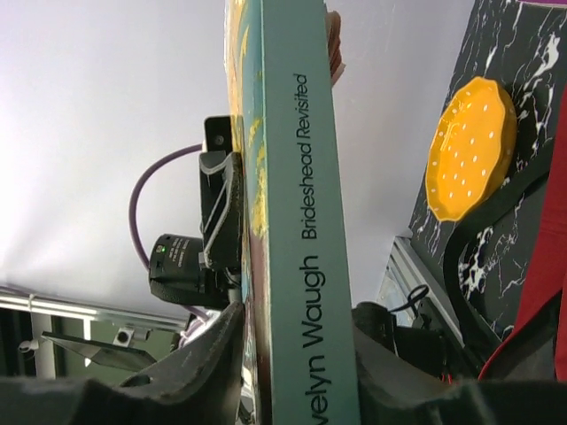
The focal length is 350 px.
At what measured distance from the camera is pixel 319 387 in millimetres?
79

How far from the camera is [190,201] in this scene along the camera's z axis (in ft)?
2.148

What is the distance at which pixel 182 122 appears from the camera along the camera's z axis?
61.8 cm

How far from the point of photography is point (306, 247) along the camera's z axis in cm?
8.5

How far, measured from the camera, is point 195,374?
8.0 centimetres

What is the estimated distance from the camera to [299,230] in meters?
0.085

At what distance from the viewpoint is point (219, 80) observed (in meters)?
0.600

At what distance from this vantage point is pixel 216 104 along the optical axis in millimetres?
608
